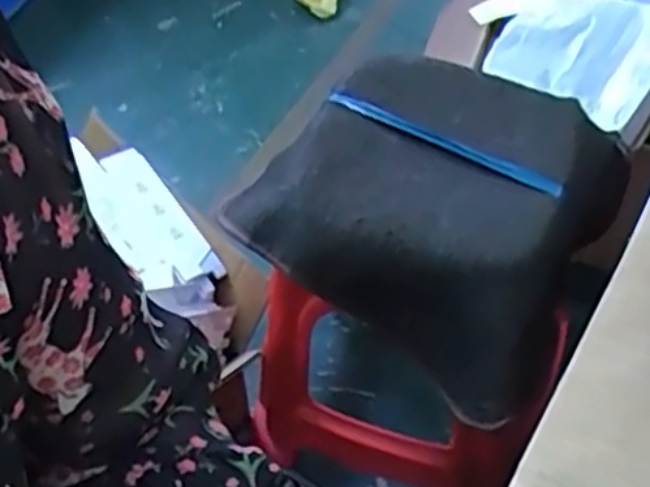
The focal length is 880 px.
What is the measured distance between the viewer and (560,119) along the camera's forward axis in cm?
100.1

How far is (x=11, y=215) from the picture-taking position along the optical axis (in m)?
0.276

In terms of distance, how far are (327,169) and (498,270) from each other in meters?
0.196

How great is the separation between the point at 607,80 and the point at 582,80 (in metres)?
0.038

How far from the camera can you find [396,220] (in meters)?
0.863

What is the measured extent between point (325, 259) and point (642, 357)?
44.6 centimetres

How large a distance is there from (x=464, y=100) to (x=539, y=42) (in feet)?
1.247

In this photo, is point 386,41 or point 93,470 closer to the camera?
point 93,470

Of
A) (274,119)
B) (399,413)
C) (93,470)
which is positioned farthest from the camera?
(274,119)

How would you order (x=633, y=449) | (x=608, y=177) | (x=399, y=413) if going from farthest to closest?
(x=399, y=413) → (x=608, y=177) → (x=633, y=449)

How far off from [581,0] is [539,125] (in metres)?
0.431

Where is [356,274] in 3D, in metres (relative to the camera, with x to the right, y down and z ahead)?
(0.031, 0.030, 0.864)

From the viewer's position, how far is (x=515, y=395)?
83.7 cm

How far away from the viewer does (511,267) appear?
0.815 meters

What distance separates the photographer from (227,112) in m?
1.668

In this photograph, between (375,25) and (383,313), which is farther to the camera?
(375,25)

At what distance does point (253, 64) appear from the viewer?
70.64 inches

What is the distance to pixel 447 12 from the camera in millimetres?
1522

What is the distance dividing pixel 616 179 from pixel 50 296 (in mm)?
790

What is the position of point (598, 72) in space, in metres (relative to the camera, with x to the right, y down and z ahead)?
(0.389, -0.244, 1.251)

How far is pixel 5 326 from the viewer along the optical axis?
27.2cm

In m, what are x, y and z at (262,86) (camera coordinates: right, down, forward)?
(-0.124, -0.310, 1.746)

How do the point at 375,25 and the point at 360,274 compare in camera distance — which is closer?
the point at 360,274
